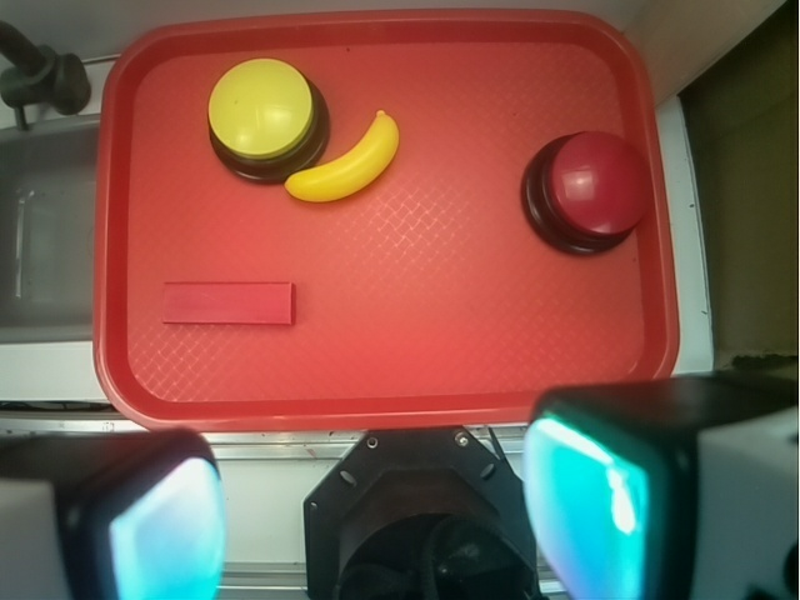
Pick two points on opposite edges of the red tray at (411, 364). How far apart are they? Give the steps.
Actual size ≈ 41.0 cm
Edges: (97, 231), (666, 208)
Size in pixels = √((666 - 97)² + (231 - 208)²) = 569 px
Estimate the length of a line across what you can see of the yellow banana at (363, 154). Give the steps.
Actual size ≈ 8.5 cm
Edges: (302, 200), (397, 130)
Size in pixels = √((397 - 302)² + (200 - 130)²) = 118 px
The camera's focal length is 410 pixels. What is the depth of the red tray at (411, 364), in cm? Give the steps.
Distance from the camera = focal length · actual size / size in pixels = 410 · 41.0 / 569 = 29.5 cm
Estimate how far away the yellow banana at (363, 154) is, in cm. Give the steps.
Distance from the camera = focal length · actual size / size in pixels = 410 · 8.5 / 118 = 29.5 cm
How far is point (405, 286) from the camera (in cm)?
29.4
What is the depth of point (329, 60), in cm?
30.6
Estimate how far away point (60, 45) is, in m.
0.302
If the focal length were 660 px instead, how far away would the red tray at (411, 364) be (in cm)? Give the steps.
Distance from the camera = focal length · actual size / size in pixels = 660 · 41.0 / 569 = 47.6 cm
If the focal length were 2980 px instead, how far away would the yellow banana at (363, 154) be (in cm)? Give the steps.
Distance from the camera = focal length · actual size / size in pixels = 2980 · 8.5 / 118 = 214.7 cm
